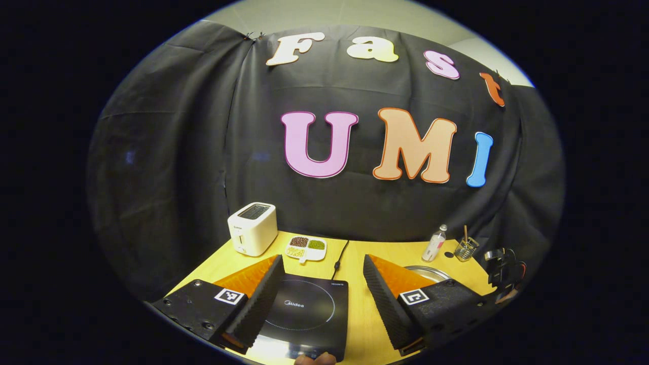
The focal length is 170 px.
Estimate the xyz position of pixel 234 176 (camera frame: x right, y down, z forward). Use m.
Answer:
(-0.420, -0.047, 0.675)

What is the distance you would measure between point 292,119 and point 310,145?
143 millimetres

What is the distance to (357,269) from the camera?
0.491 m

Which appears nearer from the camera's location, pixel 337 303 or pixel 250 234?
pixel 337 303

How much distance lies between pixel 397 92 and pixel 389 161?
316 millimetres

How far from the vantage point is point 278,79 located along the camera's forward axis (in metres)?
0.567

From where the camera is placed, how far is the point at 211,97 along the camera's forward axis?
0.535m

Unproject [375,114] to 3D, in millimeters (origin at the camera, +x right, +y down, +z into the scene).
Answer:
(187, -294, 515)

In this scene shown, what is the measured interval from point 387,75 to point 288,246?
866mm

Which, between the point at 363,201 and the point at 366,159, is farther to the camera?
the point at 363,201

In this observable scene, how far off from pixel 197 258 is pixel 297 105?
1.089 m

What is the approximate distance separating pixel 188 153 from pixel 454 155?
1.168 meters

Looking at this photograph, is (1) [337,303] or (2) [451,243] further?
(2) [451,243]

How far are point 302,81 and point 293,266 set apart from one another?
32.19 inches

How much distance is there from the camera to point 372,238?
0.671 metres

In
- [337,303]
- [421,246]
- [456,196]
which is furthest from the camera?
[421,246]

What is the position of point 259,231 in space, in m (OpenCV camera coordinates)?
(-0.218, 0.178, 0.496)

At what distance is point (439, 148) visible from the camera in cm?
48.8

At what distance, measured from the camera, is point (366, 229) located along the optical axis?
0.664 meters

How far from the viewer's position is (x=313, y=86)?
54.4 cm

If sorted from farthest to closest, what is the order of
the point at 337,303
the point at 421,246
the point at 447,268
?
1. the point at 421,246
2. the point at 447,268
3. the point at 337,303

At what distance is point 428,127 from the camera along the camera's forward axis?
47.9cm

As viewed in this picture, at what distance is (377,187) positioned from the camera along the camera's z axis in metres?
0.597
